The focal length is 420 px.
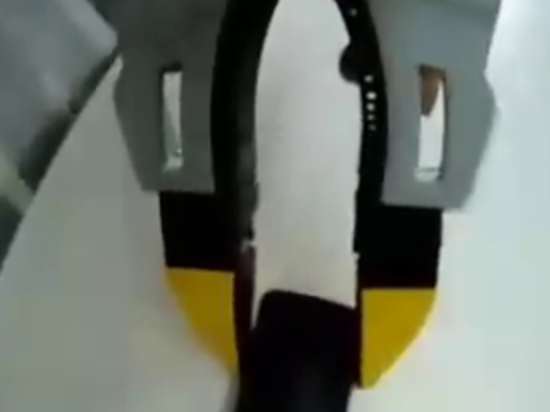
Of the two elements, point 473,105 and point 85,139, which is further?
point 85,139

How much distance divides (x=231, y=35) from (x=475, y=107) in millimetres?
58

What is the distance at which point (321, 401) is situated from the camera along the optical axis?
124mm

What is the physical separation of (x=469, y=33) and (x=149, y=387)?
0.148 meters

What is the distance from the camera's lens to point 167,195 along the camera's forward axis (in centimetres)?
11.0

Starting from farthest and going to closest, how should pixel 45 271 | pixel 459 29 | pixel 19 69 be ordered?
pixel 19 69 → pixel 45 271 → pixel 459 29

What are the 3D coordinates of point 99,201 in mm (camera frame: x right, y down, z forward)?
(-79, -5, 182)

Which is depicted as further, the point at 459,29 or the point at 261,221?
the point at 261,221

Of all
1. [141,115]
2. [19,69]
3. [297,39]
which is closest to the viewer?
[141,115]

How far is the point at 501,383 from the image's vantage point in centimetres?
14.0

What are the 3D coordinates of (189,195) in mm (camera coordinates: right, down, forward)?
(-22, -3, 109)

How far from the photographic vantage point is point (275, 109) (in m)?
0.210

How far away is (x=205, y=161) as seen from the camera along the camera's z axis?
105 millimetres

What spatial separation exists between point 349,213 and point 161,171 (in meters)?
0.093

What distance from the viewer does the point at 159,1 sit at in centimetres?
9.1

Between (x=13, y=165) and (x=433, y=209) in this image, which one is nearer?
(x=433, y=209)

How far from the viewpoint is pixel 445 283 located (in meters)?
0.162

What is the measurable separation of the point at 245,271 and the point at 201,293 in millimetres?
15

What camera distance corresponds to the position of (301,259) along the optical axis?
166 mm

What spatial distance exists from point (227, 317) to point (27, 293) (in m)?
0.100

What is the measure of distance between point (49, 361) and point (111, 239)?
0.057m

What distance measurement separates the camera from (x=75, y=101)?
0.759ft

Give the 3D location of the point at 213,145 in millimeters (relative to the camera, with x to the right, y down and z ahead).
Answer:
(-15, -15, 104)
